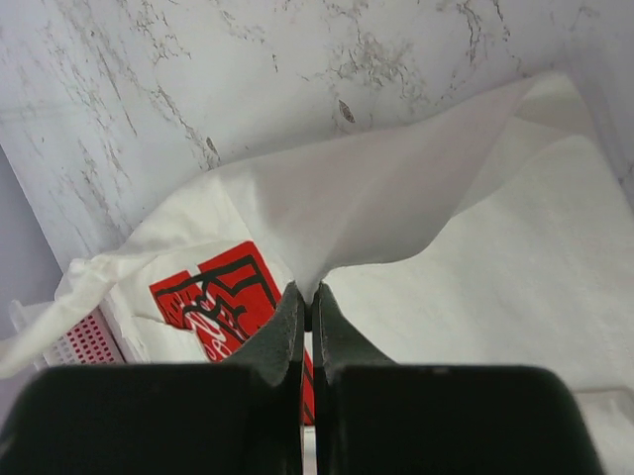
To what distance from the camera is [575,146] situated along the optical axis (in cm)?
13.8

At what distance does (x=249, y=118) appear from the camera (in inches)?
9.79

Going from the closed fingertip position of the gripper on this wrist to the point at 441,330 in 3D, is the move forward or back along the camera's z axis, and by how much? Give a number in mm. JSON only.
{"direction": "forward", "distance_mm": 57}

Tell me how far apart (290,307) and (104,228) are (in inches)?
19.18

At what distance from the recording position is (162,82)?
0.30 meters

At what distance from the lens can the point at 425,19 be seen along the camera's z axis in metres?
0.16

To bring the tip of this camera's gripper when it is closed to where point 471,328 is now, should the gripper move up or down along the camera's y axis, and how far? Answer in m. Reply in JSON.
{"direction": "down", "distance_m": 0.024}

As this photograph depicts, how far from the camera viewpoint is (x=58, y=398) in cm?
3.2

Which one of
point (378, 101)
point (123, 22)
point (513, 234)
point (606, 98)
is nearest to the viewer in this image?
point (606, 98)

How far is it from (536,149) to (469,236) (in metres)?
0.05

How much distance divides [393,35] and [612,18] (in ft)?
0.26

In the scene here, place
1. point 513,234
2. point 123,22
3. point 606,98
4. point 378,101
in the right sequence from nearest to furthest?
point 606,98 → point 513,234 → point 378,101 → point 123,22

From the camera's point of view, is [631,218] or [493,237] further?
[493,237]

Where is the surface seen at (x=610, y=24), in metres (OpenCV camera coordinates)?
(0.093, -0.068, 0.121)

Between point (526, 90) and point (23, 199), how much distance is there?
964 millimetres

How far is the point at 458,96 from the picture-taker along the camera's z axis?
0.16 m

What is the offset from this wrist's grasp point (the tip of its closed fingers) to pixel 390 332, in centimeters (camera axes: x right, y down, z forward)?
(4.7, 3.5, 8.2)

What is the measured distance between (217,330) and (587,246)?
1.075 feet

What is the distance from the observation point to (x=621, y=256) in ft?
0.46

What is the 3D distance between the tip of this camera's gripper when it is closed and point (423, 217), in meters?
0.06

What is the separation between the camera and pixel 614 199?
0.14 meters

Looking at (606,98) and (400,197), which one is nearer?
(606,98)

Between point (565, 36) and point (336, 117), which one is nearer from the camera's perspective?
point (565, 36)

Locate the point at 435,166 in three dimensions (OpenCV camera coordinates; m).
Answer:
(0.050, -0.030, 0.159)

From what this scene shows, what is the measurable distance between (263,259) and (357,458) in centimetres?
26.5

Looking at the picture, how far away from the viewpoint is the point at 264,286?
302mm

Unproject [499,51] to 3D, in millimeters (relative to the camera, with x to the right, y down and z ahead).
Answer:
(69, -70, 143)
